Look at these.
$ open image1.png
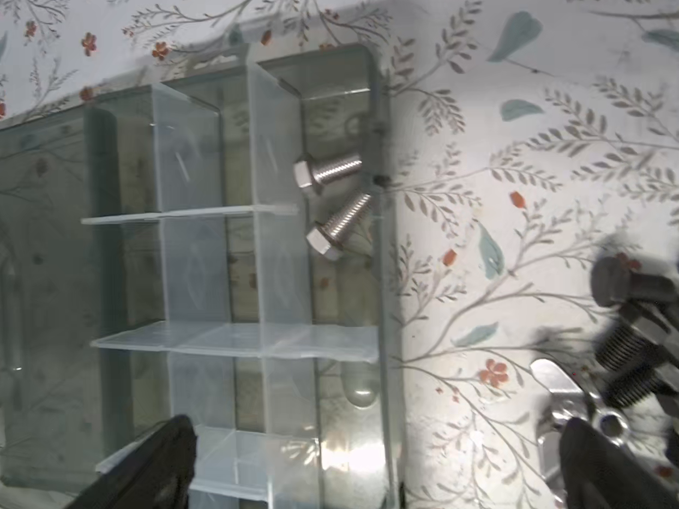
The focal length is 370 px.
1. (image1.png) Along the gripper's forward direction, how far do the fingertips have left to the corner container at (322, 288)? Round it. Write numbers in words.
Fourteen centimetres.
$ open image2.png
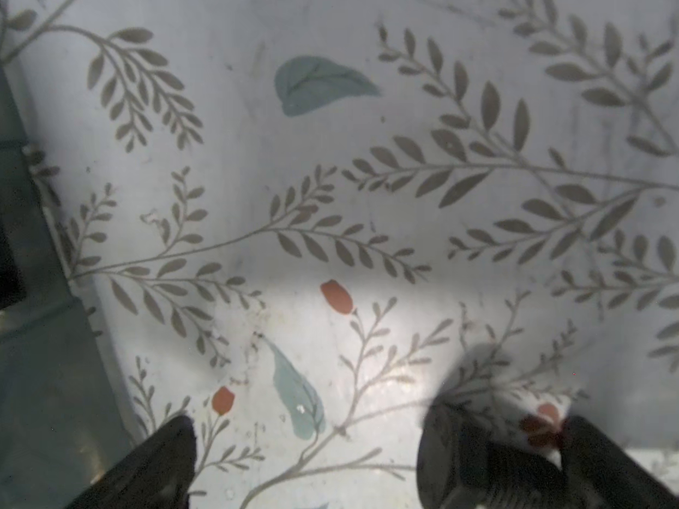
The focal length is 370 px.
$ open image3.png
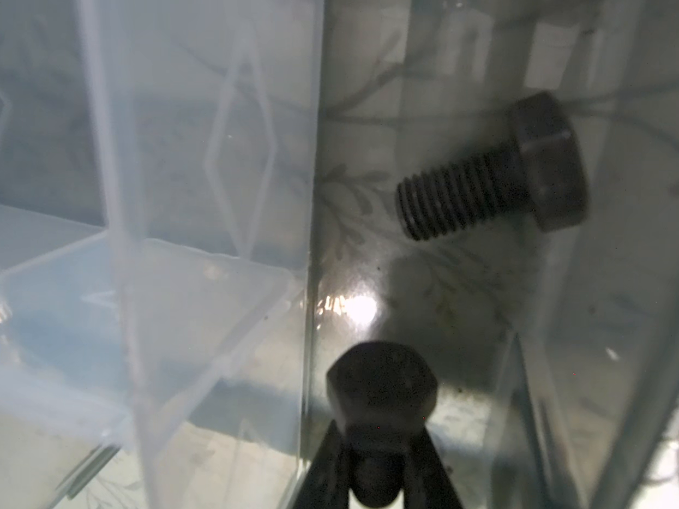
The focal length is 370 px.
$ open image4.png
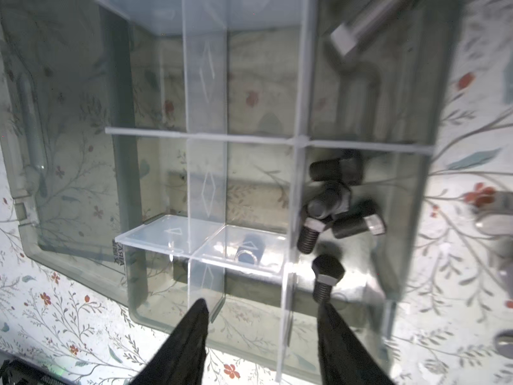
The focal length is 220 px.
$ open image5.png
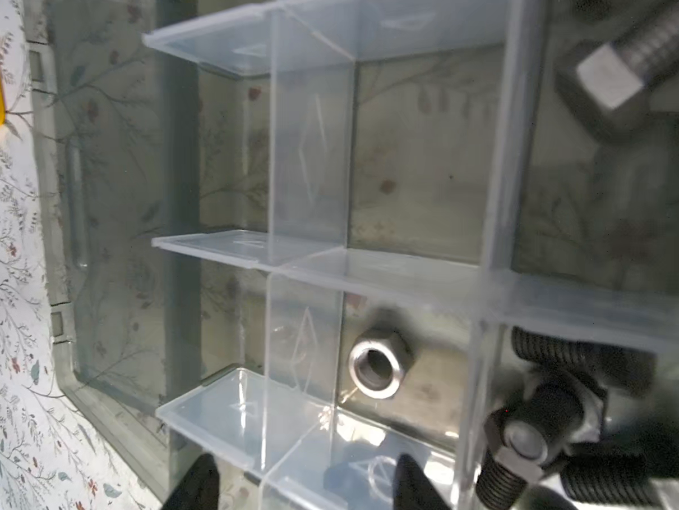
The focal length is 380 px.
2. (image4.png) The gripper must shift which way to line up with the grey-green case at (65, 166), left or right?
Left.
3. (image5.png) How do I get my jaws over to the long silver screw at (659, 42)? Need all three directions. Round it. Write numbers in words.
Right by nine centimetres / up by nine centimetres / forward by four centimetres.
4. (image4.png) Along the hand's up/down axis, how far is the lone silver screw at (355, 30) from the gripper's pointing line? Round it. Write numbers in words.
Up by eleven centimetres.
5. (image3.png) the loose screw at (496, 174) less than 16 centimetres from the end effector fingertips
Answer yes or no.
Yes.
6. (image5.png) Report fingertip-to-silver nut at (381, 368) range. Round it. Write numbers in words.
Eight centimetres.
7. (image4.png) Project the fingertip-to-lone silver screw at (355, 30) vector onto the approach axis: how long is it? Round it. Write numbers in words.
Nine centimetres.
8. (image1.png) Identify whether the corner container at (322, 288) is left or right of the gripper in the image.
Left.
